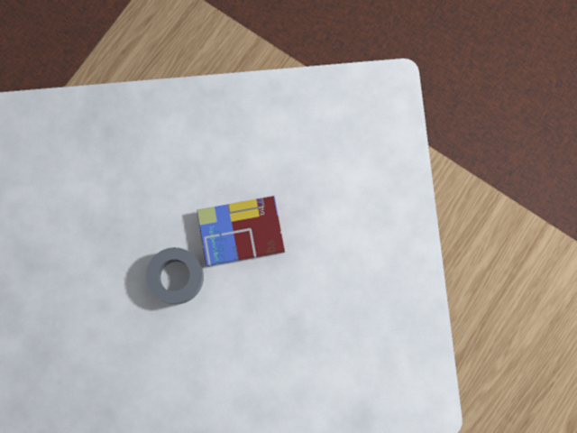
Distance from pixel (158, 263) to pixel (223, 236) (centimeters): 7
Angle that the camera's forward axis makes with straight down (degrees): 11
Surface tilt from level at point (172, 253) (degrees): 0
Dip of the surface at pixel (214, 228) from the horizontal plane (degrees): 0
